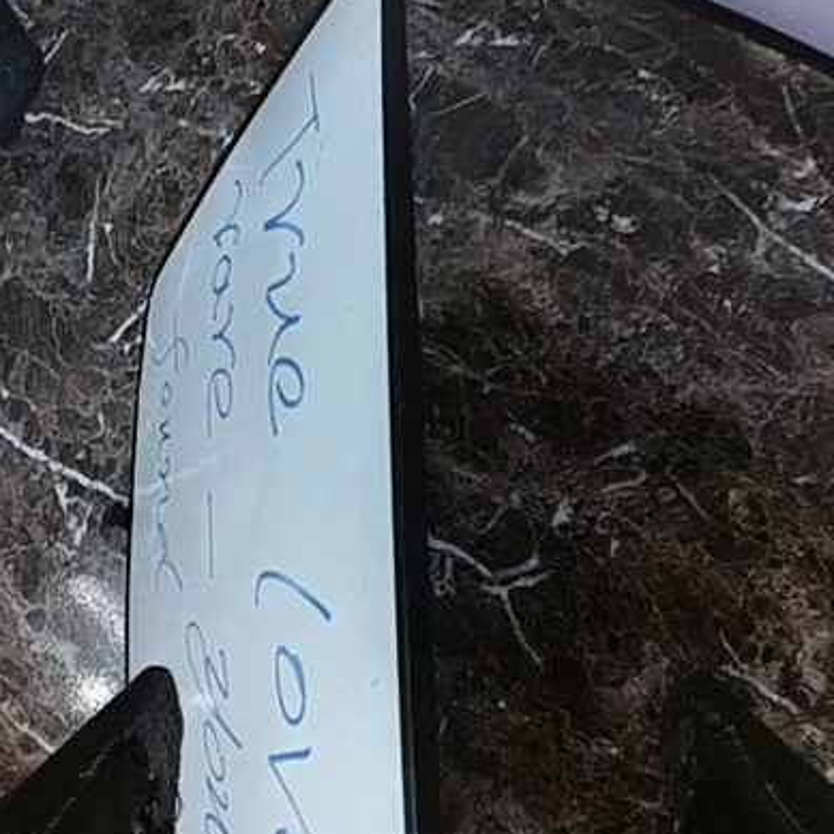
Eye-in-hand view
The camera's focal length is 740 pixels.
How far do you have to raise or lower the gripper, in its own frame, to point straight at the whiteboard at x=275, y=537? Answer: down by 4.3 cm
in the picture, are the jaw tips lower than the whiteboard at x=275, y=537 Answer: yes
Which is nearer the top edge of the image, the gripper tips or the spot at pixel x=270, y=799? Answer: the gripper tips
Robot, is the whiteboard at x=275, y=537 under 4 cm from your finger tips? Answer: no
